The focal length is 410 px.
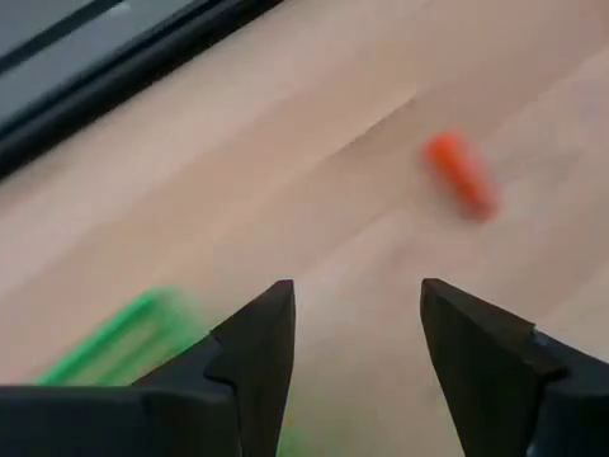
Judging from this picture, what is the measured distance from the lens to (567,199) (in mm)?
215

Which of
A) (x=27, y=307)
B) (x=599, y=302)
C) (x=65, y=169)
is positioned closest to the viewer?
(x=599, y=302)

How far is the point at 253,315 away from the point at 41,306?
0.21 metres

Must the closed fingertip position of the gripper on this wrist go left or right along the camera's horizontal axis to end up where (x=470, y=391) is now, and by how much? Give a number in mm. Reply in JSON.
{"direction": "right", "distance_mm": 18}

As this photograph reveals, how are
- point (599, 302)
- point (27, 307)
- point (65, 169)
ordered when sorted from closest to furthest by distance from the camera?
point (599, 302) < point (27, 307) < point (65, 169)

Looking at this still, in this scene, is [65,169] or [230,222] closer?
[230,222]

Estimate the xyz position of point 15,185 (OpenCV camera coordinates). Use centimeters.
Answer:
(-17.9, -2.6, 25.9)

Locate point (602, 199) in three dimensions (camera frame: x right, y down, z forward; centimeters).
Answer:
(15.9, -1.5, 21.3)

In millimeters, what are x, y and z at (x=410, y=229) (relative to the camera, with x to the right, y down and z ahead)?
(58, 0, 221)

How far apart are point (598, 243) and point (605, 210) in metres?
0.02

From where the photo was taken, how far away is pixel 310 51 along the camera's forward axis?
261mm

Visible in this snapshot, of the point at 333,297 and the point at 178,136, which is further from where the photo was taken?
the point at 178,136

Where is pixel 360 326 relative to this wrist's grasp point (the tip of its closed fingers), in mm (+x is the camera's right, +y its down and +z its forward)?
(15, 31, 102)

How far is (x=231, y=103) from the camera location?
25.7 centimetres

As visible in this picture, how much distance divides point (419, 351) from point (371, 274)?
0.148ft

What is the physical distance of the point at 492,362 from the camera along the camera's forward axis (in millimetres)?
68

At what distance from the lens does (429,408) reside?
196 millimetres

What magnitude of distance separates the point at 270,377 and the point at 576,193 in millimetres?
211

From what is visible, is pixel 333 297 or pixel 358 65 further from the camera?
pixel 358 65

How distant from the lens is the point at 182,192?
24.4 centimetres

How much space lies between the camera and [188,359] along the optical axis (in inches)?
2.57

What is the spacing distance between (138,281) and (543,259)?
219 mm

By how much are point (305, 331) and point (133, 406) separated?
18.3cm

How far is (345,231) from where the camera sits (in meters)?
0.23

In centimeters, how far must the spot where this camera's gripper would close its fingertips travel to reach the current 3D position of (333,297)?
10.9

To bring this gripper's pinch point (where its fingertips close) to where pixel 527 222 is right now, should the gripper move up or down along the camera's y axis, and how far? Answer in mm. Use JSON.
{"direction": "up", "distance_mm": 23}

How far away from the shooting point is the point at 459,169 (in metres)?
0.23
